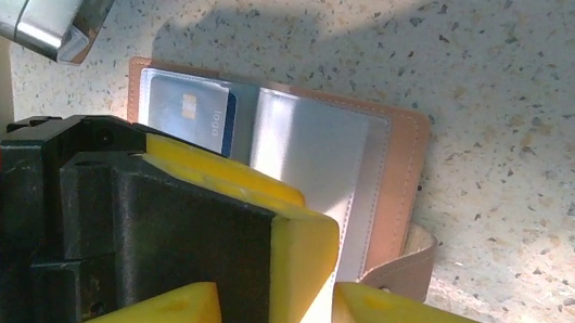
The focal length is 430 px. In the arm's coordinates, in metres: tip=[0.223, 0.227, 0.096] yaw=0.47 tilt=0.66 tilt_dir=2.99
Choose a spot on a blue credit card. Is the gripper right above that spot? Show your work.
Blue credit card: at (191, 114)
Where the gripper would land: (285, 295)
Gap right in the picture ≈ -0.090 m
Gap up in the picture ≈ 0.040 m
Picture right, in the arm's axes = (cos(yaw), sin(yaw)) = (cos(0.47), sin(0.47)) = (0.892, 0.453)
Picture up, in the arm's axes = (-sin(yaw), cos(yaw)) = (-0.453, 0.892)
Move = gap right × picture right + gap up × picture up = -0.090 × (0.892, 0.453) + 0.040 × (-0.453, 0.892) = (-0.098, -0.005) m
Target = tip + move = (0.223, 0.227) + (-0.098, -0.005) = (0.125, 0.222) m
Length of the move = √((-0.098)² + (-0.005)²) = 0.098 m
Lined up (within 0.02 m)? 0.098 ≥ 0.02, so no
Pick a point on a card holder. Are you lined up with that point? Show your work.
Card holder: at (406, 176)
Where the gripper would land: (285, 295)
Gap right in the picture ≈ 0.006 m
Gap up in the picture ≈ 0.016 m
Picture right, in the arm's axes = (cos(yaw), sin(yaw)) = (cos(0.47), sin(0.47)) = (0.892, 0.453)
Picture up, in the arm's axes = (-sin(yaw), cos(yaw)) = (-0.453, 0.892)
Move = gap right × picture right + gap up × picture up = 0.006 × (0.892, 0.453) + 0.016 × (-0.453, 0.892) = (-0.002, 0.017) m
Target = tip + move = (0.223, 0.227) + (-0.002, 0.017) = (0.221, 0.244) m
Length of the move = √((-0.002)² + 0.017²) = 0.017 m
Lined up (within 0.02 m)? 0.017 < 0.02, so yes
